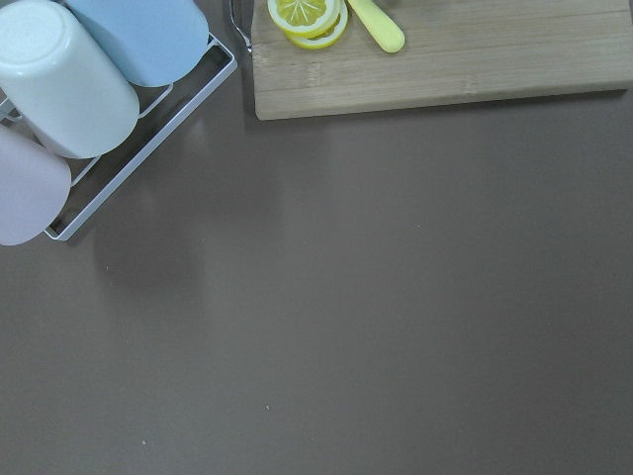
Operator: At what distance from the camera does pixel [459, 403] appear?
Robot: Approx. 381 mm.
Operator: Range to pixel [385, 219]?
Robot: Approx. 398 mm.
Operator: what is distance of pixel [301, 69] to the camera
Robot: Approx. 397 mm.
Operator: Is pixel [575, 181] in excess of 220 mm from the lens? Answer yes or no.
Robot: Yes.
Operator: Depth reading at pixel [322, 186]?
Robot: Approx. 404 mm.
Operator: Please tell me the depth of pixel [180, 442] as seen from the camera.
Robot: Approx. 390 mm.
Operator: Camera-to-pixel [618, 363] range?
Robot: Approx. 377 mm.
